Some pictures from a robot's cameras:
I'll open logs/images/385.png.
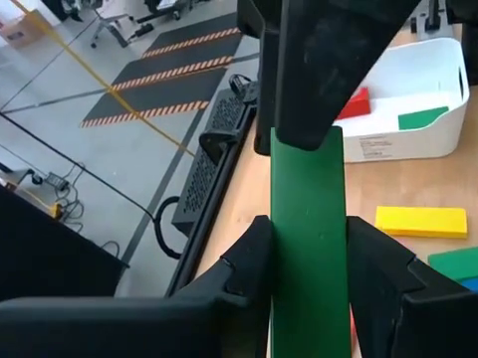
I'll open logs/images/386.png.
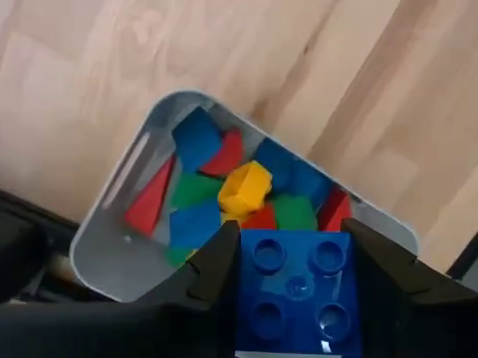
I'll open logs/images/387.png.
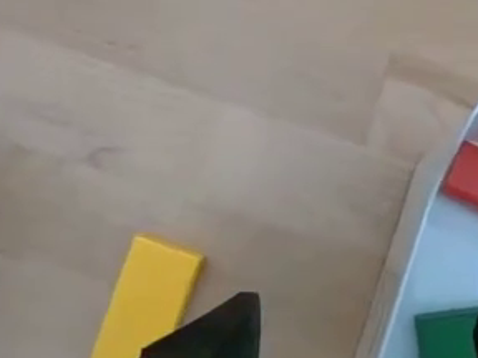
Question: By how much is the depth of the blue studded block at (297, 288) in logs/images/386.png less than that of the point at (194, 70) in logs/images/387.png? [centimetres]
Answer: 16.7 centimetres

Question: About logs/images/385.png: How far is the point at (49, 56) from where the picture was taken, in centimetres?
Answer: around 508.5 centimetres

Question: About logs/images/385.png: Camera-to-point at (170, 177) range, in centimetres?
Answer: around 206.3 centimetres

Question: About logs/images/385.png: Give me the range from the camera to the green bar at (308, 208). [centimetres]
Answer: around 9.7 centimetres

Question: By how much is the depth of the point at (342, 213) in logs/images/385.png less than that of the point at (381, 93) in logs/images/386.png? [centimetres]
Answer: 16.6 centimetres

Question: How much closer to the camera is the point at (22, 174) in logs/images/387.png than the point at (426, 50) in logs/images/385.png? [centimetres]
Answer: 15.6 centimetres

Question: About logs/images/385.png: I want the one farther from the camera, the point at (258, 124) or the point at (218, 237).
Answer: the point at (218, 237)

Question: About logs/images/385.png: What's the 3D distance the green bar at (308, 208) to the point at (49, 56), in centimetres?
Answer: around 601.2 centimetres

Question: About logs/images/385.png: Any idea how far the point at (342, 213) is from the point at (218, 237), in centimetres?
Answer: around 37.4 centimetres

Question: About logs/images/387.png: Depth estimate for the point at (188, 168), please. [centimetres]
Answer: around 24.9 centimetres

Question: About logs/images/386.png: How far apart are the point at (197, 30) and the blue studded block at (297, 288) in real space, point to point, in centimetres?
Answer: around 21.3 centimetres

